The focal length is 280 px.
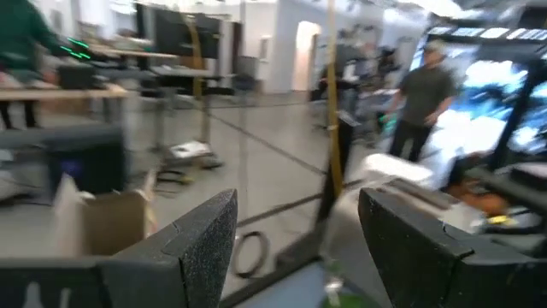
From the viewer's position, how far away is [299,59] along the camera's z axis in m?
5.666

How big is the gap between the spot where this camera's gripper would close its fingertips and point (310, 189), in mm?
2910

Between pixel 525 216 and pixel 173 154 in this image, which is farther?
pixel 173 154

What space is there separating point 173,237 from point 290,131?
4.778 metres

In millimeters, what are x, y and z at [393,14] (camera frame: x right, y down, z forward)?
(2076, -2500, 4840)

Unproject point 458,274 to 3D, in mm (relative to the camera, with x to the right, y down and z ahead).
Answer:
(39, 25, 59)

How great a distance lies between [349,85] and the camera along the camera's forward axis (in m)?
4.384

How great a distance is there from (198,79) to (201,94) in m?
0.195

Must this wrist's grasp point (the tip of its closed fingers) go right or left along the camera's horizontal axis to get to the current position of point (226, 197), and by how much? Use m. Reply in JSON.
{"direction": "left", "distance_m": 0.026}

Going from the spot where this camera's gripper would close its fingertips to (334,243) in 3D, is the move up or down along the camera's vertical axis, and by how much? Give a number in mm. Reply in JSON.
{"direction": "down", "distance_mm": 169}

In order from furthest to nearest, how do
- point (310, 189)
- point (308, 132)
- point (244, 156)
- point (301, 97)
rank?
point (301, 97), point (308, 132), point (244, 156), point (310, 189)

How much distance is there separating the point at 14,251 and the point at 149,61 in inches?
71.04

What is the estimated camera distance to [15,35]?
1.812m

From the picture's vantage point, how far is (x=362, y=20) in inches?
195.77

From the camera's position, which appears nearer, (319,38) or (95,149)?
(95,149)

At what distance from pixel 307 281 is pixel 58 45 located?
244.1 cm

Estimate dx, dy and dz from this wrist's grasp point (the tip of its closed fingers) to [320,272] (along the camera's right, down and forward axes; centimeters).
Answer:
(9.5, 24.8, 53.1)

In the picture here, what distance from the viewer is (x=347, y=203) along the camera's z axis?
1.925ft

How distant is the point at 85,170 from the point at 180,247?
242.9 cm

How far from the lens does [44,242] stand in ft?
5.632

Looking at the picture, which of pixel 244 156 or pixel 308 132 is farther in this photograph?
pixel 308 132

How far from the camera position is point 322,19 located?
17.891 ft

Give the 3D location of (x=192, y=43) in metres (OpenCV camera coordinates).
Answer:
(-0.782, -1.071, 2.599)

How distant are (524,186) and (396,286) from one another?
1.131 m

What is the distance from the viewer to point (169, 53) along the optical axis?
2560 mm

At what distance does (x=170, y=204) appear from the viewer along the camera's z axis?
234.4cm

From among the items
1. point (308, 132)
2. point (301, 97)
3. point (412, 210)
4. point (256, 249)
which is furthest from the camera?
point (301, 97)
